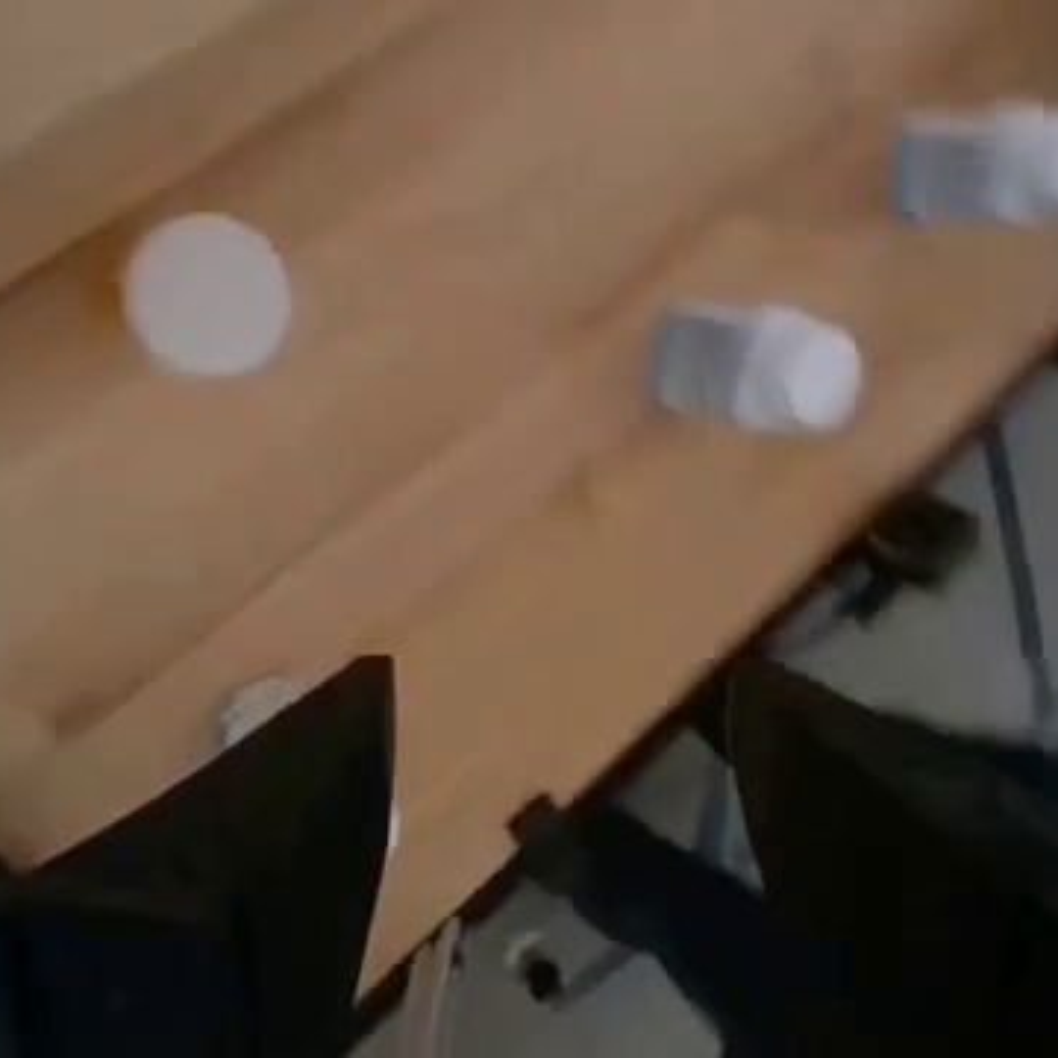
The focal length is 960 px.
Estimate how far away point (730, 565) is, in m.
0.492
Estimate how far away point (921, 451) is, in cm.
54.5
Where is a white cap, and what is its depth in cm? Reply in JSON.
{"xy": [207, 280], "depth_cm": 25.9}
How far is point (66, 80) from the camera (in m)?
0.163
